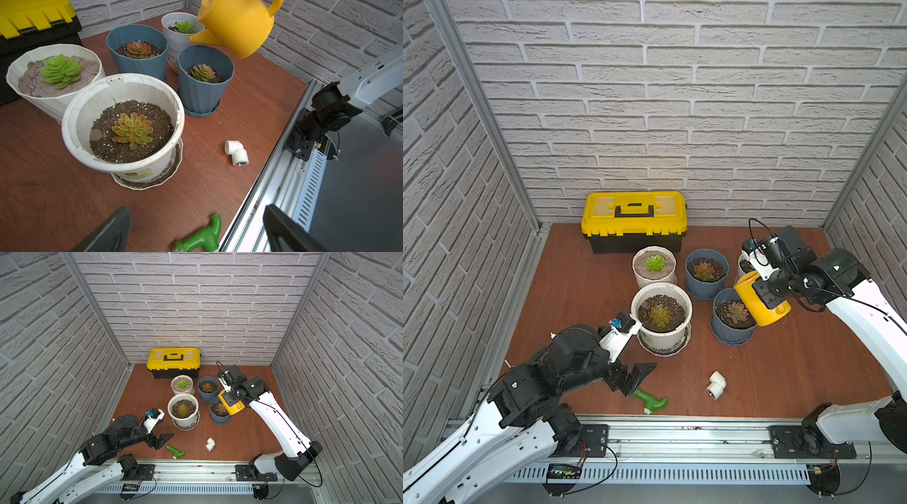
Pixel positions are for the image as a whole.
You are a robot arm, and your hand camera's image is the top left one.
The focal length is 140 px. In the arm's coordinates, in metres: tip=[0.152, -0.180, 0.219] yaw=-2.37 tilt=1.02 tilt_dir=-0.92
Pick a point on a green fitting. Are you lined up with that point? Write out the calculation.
Green fitting: at (202, 237)
Spot straight below the gripper: (176, 217)
Offset right in the picture ≈ 0.046 m
Offset up in the picture ≈ -0.030 m
Picture right, in the arm's axes = (cos(yaw), sin(yaw)) = (cos(-2.37), sin(-2.37)) = (-0.717, -0.697)
Picture up, in the arm's axes = (-sin(yaw), cos(yaw)) = (0.697, -0.717)
Move = offset right * picture right + offset up * picture up = 0.046 * (-0.717, -0.697) + (-0.030) * (0.697, -0.717) = (-0.054, -0.011) m
New position = tip + move = (0.152, -0.180) + (-0.054, -0.011) = (0.098, -0.191) m
Distance to move = sqrt((-0.054)^2 + (-0.011)^2) = 0.055 m
Lined up (within 0.02 m)? 0.055 >= 0.02, so no
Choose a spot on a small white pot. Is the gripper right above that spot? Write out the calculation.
Small white pot: at (181, 37)
Spot straight below the gripper: (176, 217)
Offset right in the picture ≈ -0.025 m, ignoring height (the point only appears right of the landing spot because of the viewpoint)
Offset up in the picture ≈ 0.412 m
Picture right, in the arm's axes = (cos(yaw), sin(yaw)) = (cos(-2.37), sin(-2.37)) = (-0.717, -0.697)
Picture up, in the arm's axes = (-sin(yaw), cos(yaw)) = (0.697, -0.717)
Move = offset right * picture right + offset up * picture up = -0.025 * (-0.717, -0.697) + 0.412 * (0.697, -0.717) = (0.305, -0.278) m
New position = tip + move = (0.152, -0.180) + (0.305, -0.278) = (0.457, -0.458) m
Distance to move = sqrt(0.305^2 + (-0.278)^2) = 0.413 m
Lined up (within 0.02 m)? 0.413 >= 0.02, so no
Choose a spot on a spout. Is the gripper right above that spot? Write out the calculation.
Spout: at (202, 38)
Spot straight below the gripper: (176, 217)
Offset right in the picture ≈ 0.023 m
Offset up in the picture ≈ 0.314 m
Picture right, in the arm's axes = (cos(yaw), sin(yaw)) = (cos(-2.37), sin(-2.37)) = (-0.717, -0.697)
Picture up, in the arm's axes = (-sin(yaw), cos(yaw)) = (0.697, -0.717)
Move = offset right * picture right + offset up * picture up = 0.023 * (-0.717, -0.697) + 0.314 * (0.697, -0.717) = (0.202, -0.241) m
New position = tip + move = (0.152, -0.180) + (0.202, -0.241) = (0.354, -0.421) m
Distance to move = sqrt(0.202^2 + (-0.241)^2) = 0.314 m
Lined up (within 0.02 m)? 0.314 >= 0.02, so no
